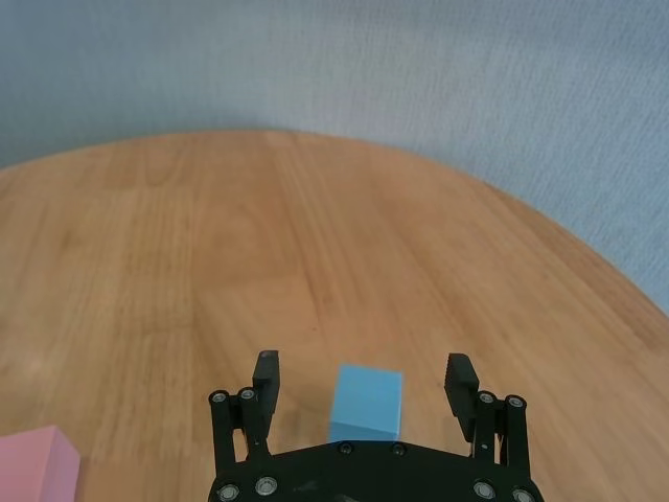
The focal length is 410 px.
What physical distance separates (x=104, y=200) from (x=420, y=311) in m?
0.273

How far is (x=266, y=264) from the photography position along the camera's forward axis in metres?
0.295

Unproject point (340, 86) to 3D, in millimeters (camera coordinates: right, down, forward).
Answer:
(6, -173, 426)

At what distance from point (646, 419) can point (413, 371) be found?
0.405 feet

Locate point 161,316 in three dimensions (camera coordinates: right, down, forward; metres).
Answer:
(-0.106, 0.039, 0.253)

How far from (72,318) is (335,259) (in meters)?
0.171

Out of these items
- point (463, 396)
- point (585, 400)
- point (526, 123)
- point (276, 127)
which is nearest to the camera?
point (463, 396)

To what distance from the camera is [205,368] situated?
0.744 ft

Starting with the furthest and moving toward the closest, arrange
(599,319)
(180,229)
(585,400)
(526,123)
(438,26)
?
(526,123) > (438,26) > (180,229) > (599,319) > (585,400)

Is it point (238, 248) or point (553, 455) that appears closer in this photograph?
point (553, 455)

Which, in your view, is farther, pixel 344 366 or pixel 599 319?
pixel 599 319

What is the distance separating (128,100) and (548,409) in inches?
20.93

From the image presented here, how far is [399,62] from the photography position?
0.397 metres

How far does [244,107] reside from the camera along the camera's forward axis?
0.466 meters

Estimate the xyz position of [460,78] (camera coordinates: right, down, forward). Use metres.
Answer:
(0.121, -0.167, 0.393)

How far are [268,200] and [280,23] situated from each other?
186mm

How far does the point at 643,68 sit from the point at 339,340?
1.165 ft

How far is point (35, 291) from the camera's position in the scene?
0.861ft

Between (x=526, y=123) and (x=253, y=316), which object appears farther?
(x=526, y=123)

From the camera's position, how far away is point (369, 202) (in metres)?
0.362

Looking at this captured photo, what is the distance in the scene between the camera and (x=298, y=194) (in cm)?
36.7

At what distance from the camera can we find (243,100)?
0.462m

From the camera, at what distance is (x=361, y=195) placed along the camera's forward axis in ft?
1.216
